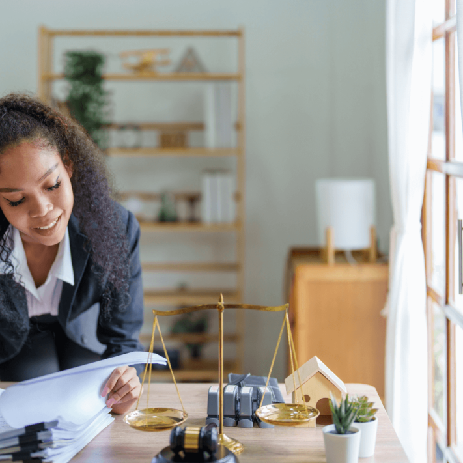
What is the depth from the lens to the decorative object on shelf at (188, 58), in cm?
318.9
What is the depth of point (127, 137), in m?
3.258
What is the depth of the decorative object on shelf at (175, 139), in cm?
319.9
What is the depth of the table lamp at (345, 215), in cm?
258.8
